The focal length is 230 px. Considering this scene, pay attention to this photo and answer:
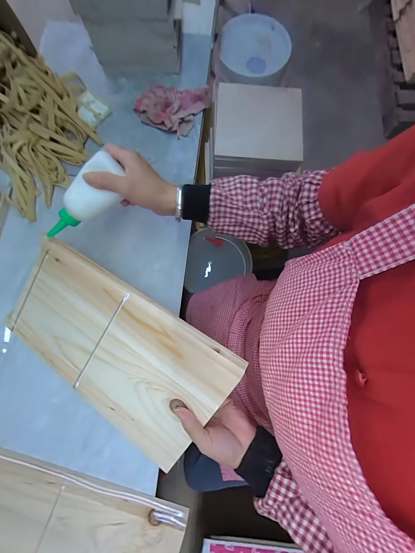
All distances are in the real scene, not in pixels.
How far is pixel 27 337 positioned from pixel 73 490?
254 millimetres

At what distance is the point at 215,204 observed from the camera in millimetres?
335

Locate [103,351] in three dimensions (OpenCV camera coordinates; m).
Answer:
(-0.161, 0.117, 0.353)

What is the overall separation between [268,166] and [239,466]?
551 mm

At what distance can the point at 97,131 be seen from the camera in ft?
1.589

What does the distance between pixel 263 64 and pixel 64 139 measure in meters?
0.884

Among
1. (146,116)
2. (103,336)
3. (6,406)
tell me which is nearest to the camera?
(103,336)

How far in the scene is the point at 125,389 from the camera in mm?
353

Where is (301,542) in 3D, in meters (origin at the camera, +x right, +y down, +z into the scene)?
(0.108, 0.305, 0.260)

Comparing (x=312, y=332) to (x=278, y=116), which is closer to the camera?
(x=312, y=332)

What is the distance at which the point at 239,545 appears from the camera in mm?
586

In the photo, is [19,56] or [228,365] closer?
[228,365]

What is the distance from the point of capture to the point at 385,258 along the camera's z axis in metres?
0.165

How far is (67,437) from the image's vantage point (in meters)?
0.384

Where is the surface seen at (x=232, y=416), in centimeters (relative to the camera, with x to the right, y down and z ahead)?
(3.8, 21.0, 33.9)

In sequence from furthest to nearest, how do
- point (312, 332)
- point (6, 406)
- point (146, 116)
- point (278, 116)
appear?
point (278, 116) > point (146, 116) > point (6, 406) > point (312, 332)

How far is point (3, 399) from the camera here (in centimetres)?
39.1

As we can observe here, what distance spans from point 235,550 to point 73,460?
21.30 inches

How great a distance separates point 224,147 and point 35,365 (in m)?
0.663

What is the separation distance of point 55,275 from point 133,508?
38.2 cm

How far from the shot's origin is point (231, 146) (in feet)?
2.038

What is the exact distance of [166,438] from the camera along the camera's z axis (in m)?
0.345

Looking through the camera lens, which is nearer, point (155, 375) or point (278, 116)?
point (155, 375)
